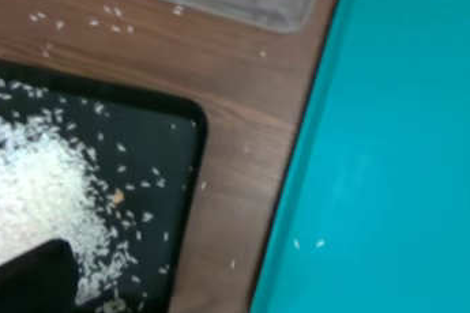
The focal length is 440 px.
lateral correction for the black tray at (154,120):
Left.
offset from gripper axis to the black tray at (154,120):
Left by 0.117 metres and down by 0.104 metres.
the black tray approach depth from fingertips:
0.263 metres.
